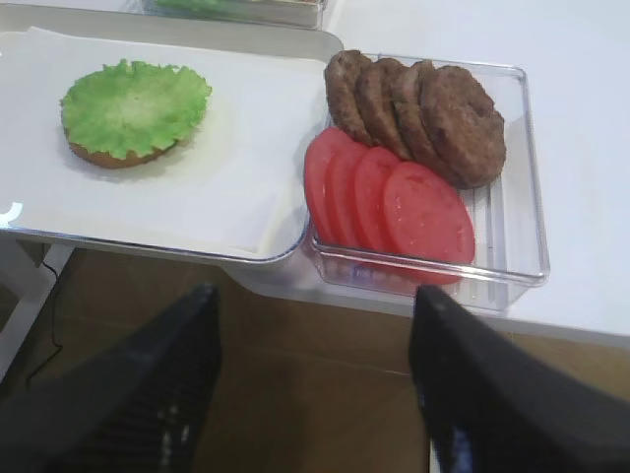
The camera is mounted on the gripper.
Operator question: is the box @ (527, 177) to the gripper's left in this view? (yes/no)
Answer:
no
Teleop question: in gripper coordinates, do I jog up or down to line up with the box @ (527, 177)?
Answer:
down
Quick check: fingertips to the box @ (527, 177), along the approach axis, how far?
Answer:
approximately 19.8 cm
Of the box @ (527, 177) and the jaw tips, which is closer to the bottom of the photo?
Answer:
the jaw tips
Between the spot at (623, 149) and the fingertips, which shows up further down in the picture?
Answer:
the fingertips
